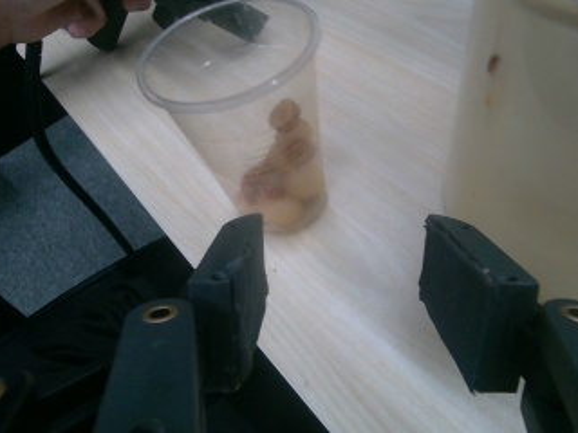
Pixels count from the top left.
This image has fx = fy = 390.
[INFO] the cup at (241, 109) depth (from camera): 14.5 centimeters.
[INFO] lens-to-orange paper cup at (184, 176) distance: No orange paper cup in this image.
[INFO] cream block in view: No.
